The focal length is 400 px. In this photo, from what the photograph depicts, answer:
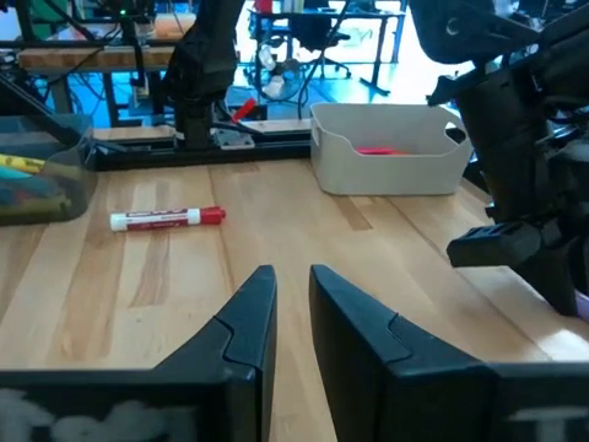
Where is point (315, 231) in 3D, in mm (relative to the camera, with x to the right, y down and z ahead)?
(22, 11, 438)

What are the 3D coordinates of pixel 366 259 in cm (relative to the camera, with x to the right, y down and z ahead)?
(6.9, 3.8, 39.9)

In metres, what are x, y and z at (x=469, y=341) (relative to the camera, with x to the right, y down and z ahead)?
(0.133, 0.092, 0.318)

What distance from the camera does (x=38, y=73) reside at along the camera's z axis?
4.324 feet

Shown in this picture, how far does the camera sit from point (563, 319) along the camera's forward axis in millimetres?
345

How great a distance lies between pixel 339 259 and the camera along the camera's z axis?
0.396m

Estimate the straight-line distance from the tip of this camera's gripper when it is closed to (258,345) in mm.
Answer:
46

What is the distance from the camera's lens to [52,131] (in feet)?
1.584

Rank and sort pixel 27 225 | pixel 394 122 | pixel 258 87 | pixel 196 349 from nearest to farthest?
1. pixel 196 349
2. pixel 27 225
3. pixel 394 122
4. pixel 258 87

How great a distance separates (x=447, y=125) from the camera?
587 millimetres

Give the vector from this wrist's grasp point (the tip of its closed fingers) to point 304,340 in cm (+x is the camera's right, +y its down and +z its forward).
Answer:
(0.6, 7.3, 19.6)

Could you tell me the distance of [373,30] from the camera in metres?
4.284

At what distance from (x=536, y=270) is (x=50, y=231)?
45.9cm

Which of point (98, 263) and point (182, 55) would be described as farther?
point (182, 55)

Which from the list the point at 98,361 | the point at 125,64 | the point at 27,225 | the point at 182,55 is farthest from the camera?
the point at 125,64

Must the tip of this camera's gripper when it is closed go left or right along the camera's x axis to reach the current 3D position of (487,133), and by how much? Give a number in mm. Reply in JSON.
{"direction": "right", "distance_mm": 147}

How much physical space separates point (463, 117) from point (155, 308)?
0.296 m

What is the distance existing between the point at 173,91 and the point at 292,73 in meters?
3.275

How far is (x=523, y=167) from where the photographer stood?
1.036 feet

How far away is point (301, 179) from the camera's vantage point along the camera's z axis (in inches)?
21.52

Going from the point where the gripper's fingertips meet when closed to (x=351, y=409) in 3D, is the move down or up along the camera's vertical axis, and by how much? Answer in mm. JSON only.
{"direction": "down", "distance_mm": 18}

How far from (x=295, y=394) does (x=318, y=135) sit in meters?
0.336

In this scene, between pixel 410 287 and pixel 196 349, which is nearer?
pixel 196 349

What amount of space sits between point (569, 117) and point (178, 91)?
1.389 feet

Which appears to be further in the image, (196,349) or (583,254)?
(583,254)

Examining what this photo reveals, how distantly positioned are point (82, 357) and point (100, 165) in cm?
32.9

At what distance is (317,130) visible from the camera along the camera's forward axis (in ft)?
1.701
